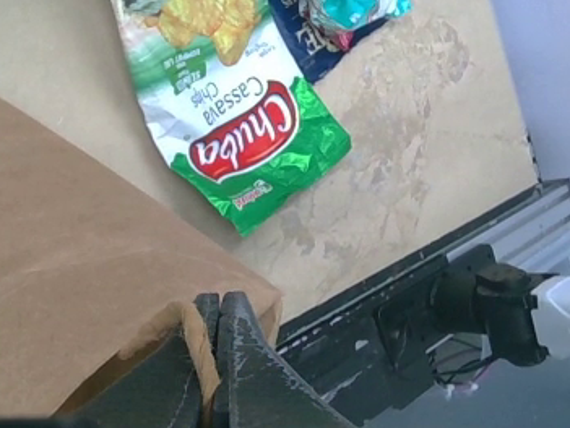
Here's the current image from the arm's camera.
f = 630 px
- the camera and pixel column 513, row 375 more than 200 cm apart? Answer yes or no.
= No
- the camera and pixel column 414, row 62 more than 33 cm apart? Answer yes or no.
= Yes
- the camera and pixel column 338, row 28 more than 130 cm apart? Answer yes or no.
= No
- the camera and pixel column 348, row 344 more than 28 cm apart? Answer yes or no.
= Yes
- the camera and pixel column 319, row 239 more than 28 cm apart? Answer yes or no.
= Yes
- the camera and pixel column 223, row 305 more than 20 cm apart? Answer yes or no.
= No
